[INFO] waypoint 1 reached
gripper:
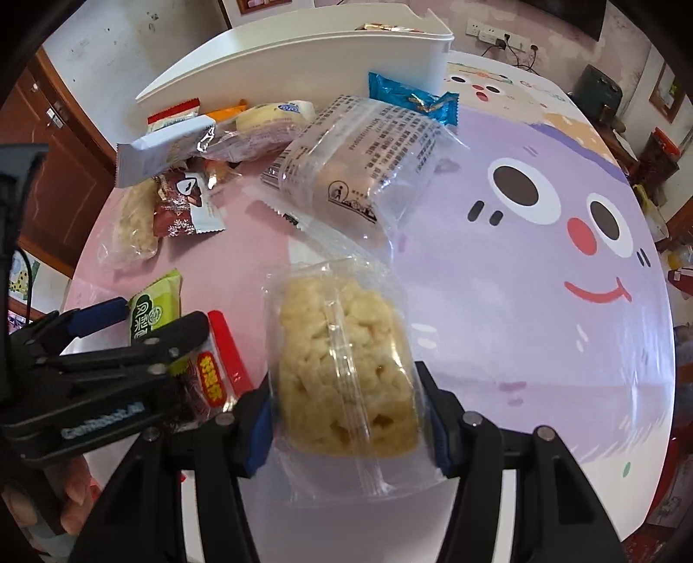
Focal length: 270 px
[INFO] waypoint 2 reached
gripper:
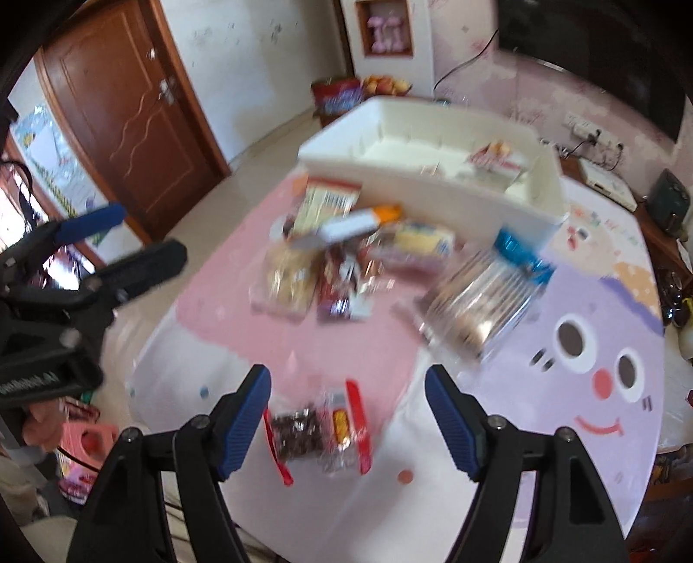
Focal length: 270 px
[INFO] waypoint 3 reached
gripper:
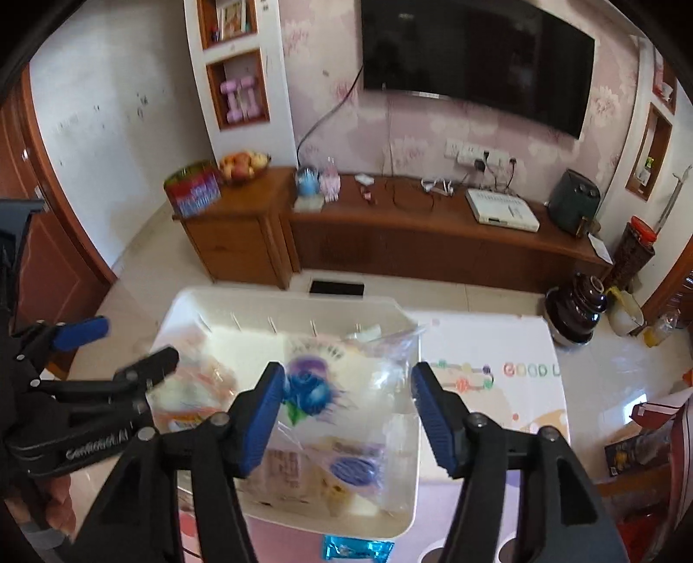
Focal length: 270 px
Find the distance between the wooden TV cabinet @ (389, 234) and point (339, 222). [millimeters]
218 mm
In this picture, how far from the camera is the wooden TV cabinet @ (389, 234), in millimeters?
1089 mm
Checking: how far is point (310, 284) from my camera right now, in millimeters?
1314 mm
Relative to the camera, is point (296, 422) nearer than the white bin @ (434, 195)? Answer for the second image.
yes
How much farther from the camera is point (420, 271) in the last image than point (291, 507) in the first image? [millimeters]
1140 mm
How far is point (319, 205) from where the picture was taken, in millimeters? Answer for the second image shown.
288 mm
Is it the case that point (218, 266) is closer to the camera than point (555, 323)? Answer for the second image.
no
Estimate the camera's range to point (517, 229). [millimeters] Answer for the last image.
985 mm
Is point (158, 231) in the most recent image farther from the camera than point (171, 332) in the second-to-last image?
yes
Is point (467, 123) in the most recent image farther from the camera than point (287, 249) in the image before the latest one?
yes
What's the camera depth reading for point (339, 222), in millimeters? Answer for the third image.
1079 mm
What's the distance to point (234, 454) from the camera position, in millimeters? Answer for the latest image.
64 mm
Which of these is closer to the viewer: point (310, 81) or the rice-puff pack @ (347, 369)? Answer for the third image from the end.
the rice-puff pack @ (347, 369)
